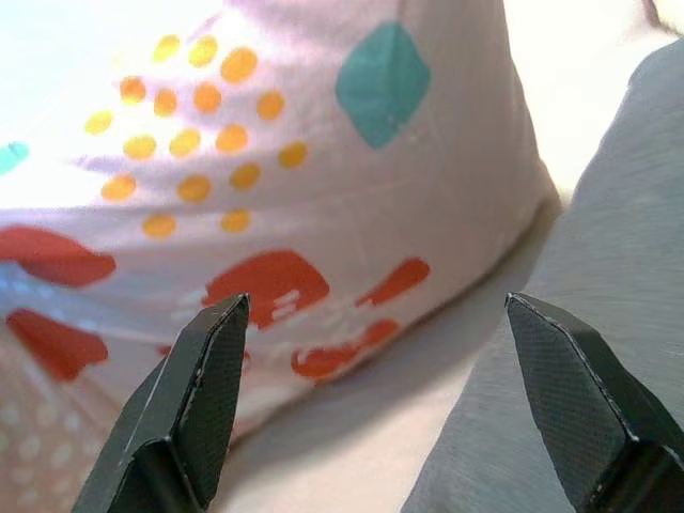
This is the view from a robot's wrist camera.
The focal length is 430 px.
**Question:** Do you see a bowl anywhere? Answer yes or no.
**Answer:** No

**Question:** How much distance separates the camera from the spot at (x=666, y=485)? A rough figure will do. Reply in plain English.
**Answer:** The distance from the camera to the spot at (x=666, y=485) comes out to 67mm.

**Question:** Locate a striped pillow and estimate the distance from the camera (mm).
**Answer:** I can't tell, because I don't see any striped pillow.

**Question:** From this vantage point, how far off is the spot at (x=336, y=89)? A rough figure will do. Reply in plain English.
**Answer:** The spot at (x=336, y=89) appears at a camera distance of 242mm.

